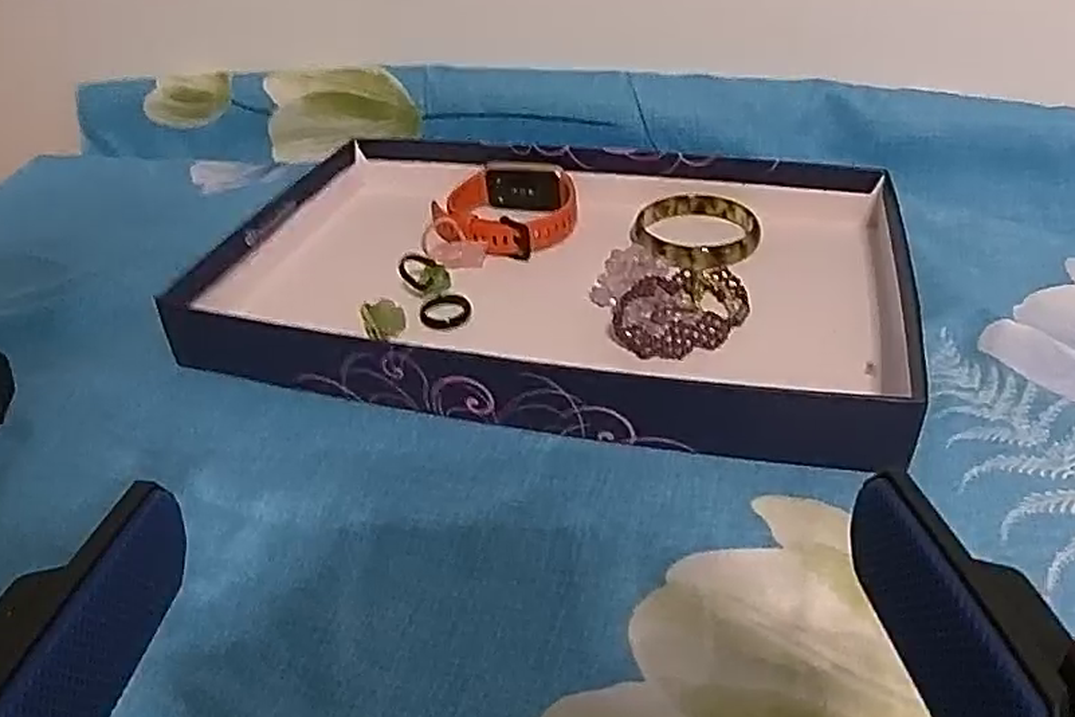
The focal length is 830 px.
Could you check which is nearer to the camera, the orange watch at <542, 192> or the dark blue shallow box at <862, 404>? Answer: The dark blue shallow box is closer.
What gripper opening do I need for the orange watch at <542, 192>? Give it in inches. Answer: Around 2.9 inches, I'd say.
